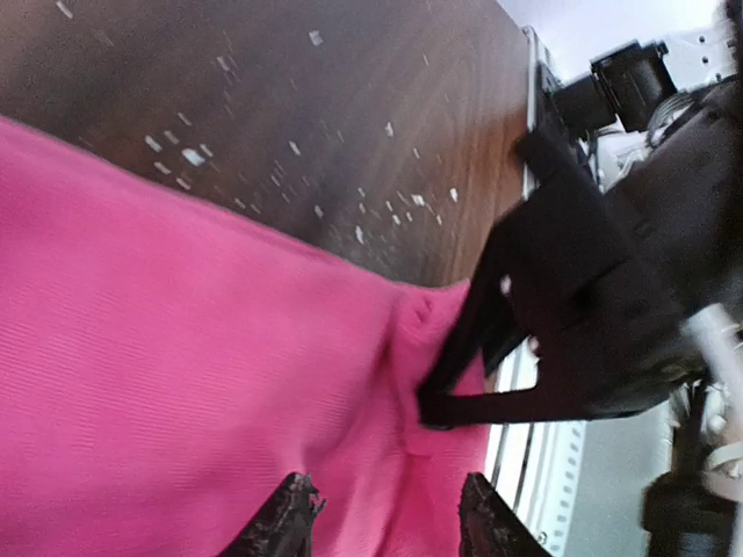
### Can you see if the pink cloth at (194,356) is left of the fingertips?
yes

